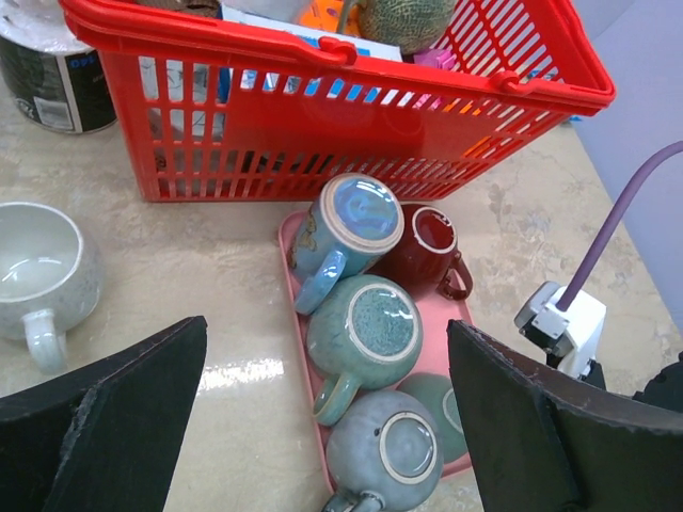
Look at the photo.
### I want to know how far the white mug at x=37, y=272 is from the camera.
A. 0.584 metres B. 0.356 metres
B

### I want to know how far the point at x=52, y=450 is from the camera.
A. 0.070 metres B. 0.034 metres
A

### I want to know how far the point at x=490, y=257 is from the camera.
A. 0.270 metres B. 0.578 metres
B

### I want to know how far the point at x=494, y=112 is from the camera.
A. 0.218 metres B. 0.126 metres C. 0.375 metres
C

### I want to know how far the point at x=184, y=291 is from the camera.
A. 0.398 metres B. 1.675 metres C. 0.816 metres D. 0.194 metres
A

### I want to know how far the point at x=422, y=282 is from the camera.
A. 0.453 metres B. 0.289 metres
A

